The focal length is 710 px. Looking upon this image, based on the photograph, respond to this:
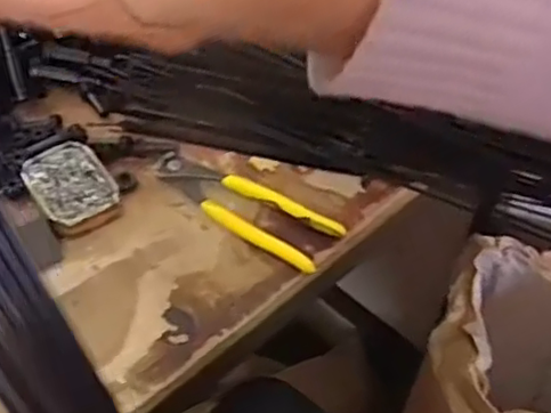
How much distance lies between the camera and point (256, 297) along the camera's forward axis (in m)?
0.520

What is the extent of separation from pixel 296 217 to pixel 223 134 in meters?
0.115

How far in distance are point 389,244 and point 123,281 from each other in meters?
0.577

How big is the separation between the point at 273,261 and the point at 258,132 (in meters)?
0.135

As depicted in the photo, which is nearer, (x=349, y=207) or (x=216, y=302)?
(x=216, y=302)

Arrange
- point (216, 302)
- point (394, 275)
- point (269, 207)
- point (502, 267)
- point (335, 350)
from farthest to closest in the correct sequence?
1. point (335, 350)
2. point (394, 275)
3. point (502, 267)
4. point (269, 207)
5. point (216, 302)

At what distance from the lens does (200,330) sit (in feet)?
1.637

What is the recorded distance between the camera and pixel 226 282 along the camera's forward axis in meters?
0.531

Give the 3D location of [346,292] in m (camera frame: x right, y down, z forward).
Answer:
(0.112, 0.139, 1.135)

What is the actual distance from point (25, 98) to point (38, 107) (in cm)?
1.4

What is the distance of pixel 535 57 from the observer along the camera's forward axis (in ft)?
0.719

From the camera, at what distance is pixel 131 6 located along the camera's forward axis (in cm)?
18.6

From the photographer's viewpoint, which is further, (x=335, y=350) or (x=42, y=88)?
(x=335, y=350)

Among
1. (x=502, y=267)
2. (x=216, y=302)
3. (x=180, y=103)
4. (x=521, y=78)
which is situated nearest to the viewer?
(x=521, y=78)

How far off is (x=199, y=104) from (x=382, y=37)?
0.442m

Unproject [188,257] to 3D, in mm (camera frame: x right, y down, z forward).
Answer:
(-68, 40, 547)

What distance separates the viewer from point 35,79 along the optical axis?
0.652m

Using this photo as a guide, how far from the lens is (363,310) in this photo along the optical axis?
113.1 cm

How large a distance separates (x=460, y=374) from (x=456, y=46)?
0.487m

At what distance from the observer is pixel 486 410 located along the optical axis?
0.619m

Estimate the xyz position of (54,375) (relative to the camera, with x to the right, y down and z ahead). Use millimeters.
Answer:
(-78, 60, 240)

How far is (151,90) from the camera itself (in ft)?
2.113

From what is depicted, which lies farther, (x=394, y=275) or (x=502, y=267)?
(x=394, y=275)
